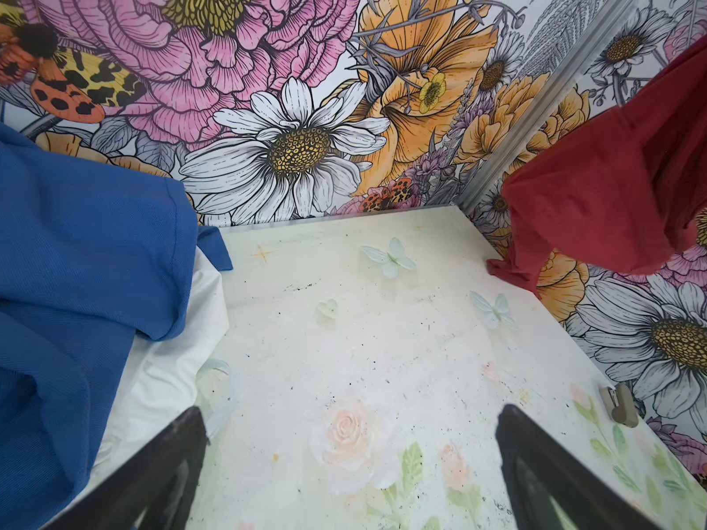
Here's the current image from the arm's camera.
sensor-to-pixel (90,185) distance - 295 millimeters.
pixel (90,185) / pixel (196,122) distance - 134 millimeters.
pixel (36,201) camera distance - 245 millimeters.
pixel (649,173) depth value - 367 millimeters.
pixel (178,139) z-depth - 370 millimeters.
